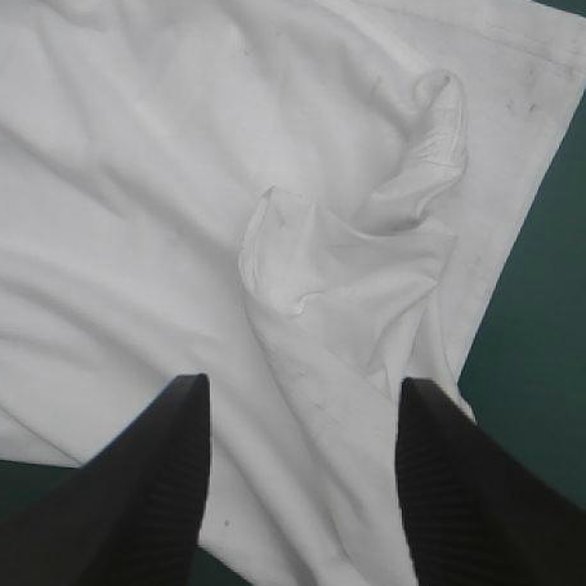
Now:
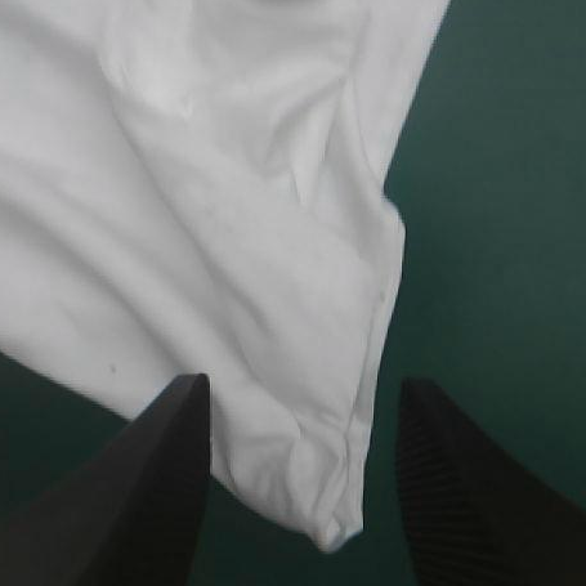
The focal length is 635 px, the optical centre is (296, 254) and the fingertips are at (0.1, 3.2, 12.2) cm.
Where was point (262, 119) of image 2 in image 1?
[364, 325]
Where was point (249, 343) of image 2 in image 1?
[344, 525]
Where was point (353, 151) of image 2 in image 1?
[435, 350]
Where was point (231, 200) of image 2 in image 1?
[338, 397]
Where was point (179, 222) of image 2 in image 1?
[295, 413]
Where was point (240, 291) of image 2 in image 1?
[341, 480]
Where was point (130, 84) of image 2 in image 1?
[260, 286]
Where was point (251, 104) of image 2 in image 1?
[356, 311]
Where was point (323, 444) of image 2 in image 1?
out of view
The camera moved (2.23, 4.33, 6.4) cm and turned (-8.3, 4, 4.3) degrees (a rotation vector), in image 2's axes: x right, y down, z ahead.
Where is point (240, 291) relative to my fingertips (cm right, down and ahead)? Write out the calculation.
Match in image 1: (341, 480)
Lens distortion: small
Without the rotation = (341, 480) rotated by (8.3, -4, -4.3) degrees = (308, 378)
Disparity in y = 378 - 291 = 87 px
Pixels from centre = 378 - 254 = 124 px
Depth = (focal length * move down - pixels from centre * move ahead) / disparity = (635 * 4.33 - 124 * 6.4) / 87 = (2749.55 - 793.6) / 87 = 1955.95 / 87 = 22.5 cm
Right of the camera = (x - centre x) * depth / focal length = (240 - 296) * 22.5 / 635 = -2.0 cm
Down from the camera = (y - centre y) * depth / focal length = (291 - 254) * 22.5 / 635 = 1.3 cm
From the fingertips = (right, down, depth) - fingertips = (-2.0, 1.3, 22.5) - (0.1, 3.2, 12.2) = (-2.1, -1.9, 10.3) cm
If I closed now, would that point be between the fingertips? no
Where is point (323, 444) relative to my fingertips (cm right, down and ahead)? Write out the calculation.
Match in image 1: out of view, so can't triangulate
Depth ≈ 24.8 cm
Right of the camera = (x - centre x) * depth / focal length = (323 - 296) * 24.8 / 635 = 1.1 cm
Down from the camera = (y - centre y) * depth / focal length = (444 - 254) * 24.8 / 635 = 7.4 cm
From the fingertips = (right, down, depth) - fingertips = (1.1, 7.4, 24.8) - (0.1, 3.2, 12.2) = (1.0, 4.2, 12.6) cm
If I closed now, would that point be between the fingertips? no
